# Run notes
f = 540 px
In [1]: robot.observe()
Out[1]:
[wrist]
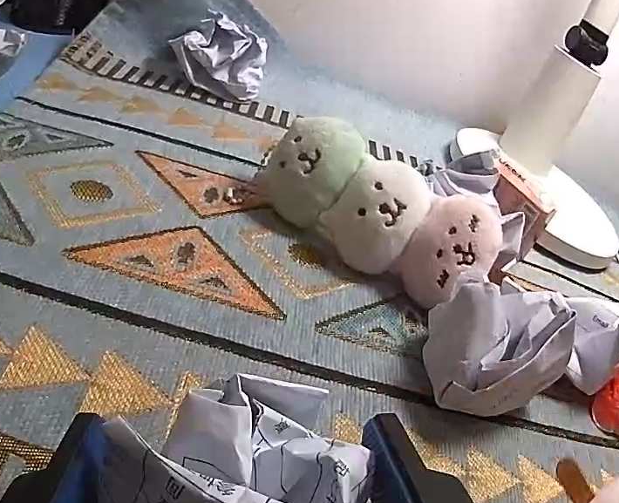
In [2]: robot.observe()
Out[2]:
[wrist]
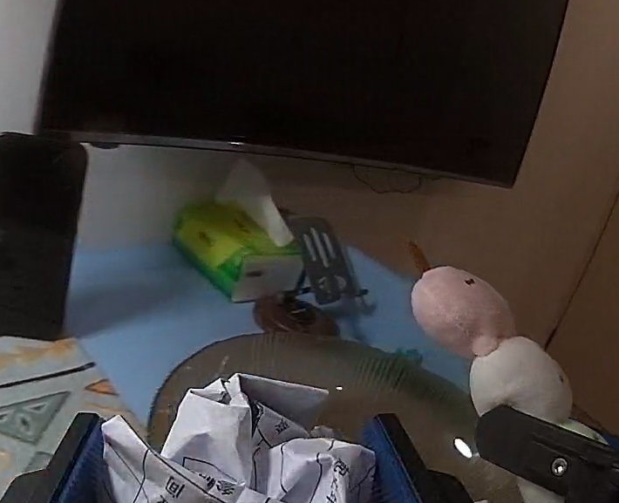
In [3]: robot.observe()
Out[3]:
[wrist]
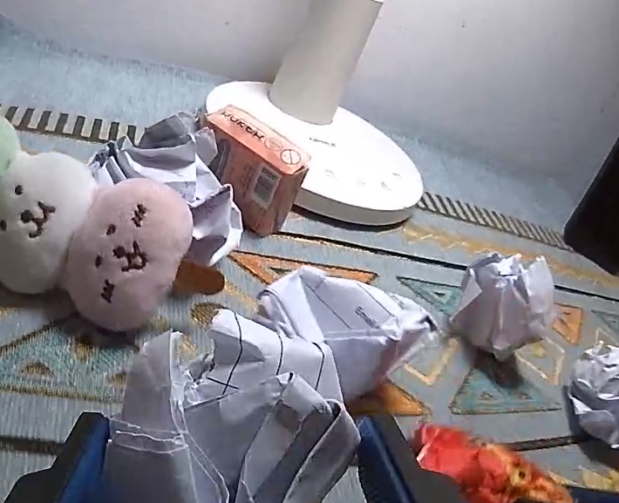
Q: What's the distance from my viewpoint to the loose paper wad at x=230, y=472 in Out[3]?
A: The range from the camera to the loose paper wad at x=230, y=472 in Out[3] is 88mm.
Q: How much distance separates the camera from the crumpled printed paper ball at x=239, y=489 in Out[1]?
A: The crumpled printed paper ball at x=239, y=489 in Out[1] appears at a camera distance of 88mm.
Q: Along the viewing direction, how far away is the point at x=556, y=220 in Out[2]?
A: Along the camera's viewing axis, the point at x=556, y=220 in Out[2] is 1622mm out.
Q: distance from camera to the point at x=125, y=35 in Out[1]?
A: The camera sees the point at x=125, y=35 in Out[1] at a depth of 320mm.
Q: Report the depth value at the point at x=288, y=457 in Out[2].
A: The depth of the point at x=288, y=457 in Out[2] is 100mm.
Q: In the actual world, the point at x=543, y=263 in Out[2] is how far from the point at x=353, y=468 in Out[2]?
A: From the point at x=543, y=263 in Out[2] to the point at x=353, y=468 in Out[2] it is 1813mm.
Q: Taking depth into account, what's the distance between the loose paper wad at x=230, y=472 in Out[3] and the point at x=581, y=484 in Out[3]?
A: Measured in 3D, the distance from the loose paper wad at x=230, y=472 in Out[3] to the point at x=581, y=484 in Out[3] is 214mm.
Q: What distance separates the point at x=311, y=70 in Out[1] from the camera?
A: Looking through the camera, the point at x=311, y=70 in Out[1] is about 426mm away.
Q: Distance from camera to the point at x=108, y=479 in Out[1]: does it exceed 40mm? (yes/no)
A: Yes
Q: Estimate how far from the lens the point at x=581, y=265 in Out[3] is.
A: The range from the camera to the point at x=581, y=265 in Out[3] is 437mm.
